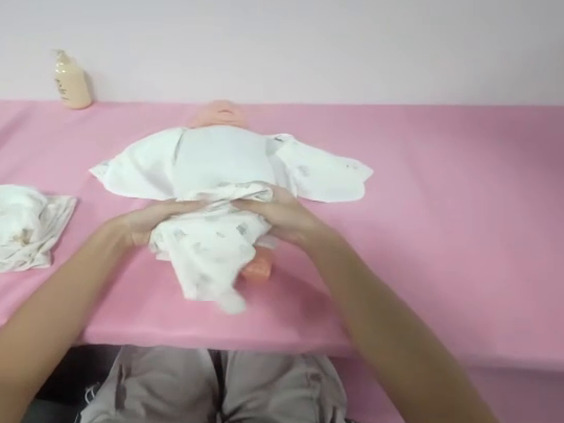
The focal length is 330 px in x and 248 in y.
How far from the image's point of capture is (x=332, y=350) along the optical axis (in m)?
0.359

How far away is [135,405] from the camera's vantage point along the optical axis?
40.0cm

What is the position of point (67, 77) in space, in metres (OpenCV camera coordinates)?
(-0.513, -0.434, 0.683)

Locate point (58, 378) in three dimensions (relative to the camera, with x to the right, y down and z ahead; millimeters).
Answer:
(-620, 630, 789)

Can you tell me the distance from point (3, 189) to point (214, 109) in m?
0.401

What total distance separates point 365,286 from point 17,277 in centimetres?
39.1

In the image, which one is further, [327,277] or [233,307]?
[327,277]

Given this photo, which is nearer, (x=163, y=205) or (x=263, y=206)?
(x=163, y=205)

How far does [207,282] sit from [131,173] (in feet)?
1.032

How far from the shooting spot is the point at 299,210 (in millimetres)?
390

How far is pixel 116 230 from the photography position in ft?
1.091

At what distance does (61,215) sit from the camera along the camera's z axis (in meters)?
0.405

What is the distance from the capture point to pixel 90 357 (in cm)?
79.2

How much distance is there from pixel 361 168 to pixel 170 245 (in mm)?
403

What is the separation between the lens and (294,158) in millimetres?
557

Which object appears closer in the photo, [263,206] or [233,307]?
[233,307]

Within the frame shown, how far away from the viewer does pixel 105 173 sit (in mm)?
497

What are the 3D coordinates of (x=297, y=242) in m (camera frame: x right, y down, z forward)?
(0.015, 0.046, 0.390)

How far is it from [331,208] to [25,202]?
45.1cm

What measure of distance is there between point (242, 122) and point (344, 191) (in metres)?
0.242

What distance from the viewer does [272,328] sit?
353 millimetres
